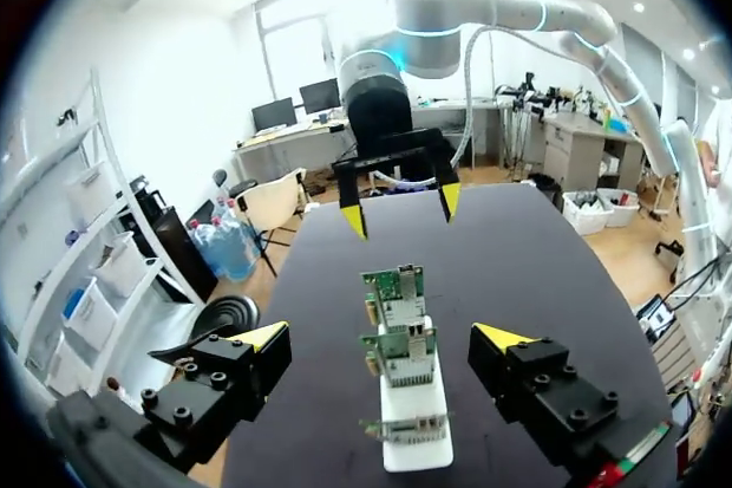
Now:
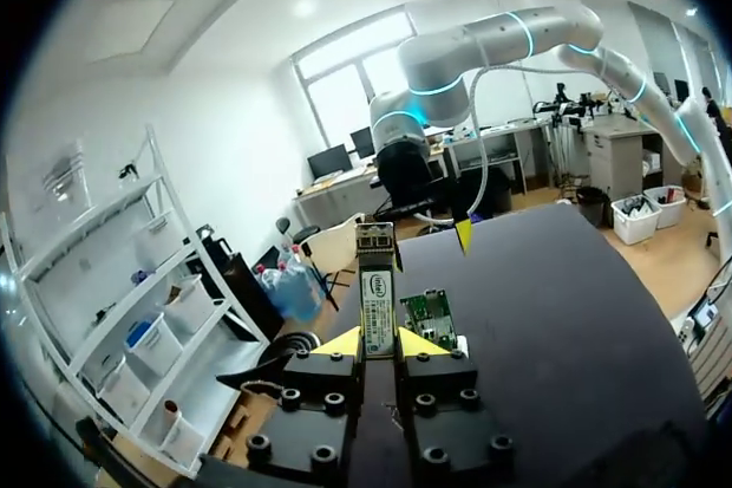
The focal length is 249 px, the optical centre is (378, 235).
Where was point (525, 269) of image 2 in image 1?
[490, 247]
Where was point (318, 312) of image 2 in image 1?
[251, 271]
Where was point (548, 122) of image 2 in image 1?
[508, 105]
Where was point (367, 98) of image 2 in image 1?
[324, 55]
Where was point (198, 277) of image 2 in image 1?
[130, 234]
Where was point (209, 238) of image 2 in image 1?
[143, 190]
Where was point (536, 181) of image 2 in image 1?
[485, 159]
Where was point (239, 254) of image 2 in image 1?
[172, 208]
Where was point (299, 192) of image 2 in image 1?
[239, 143]
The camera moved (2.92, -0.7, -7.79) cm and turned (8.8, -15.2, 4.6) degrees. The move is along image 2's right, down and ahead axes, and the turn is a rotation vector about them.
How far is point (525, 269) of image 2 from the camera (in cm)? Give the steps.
In image 1: (490, 247)
Lens distortion: too large to triangulate
Depth by eye ≈ 46.9 cm
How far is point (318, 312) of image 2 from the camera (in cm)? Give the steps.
In image 1: (251, 271)
Lens distortion: too large to triangulate
Depth by eye ≈ 192.8 cm
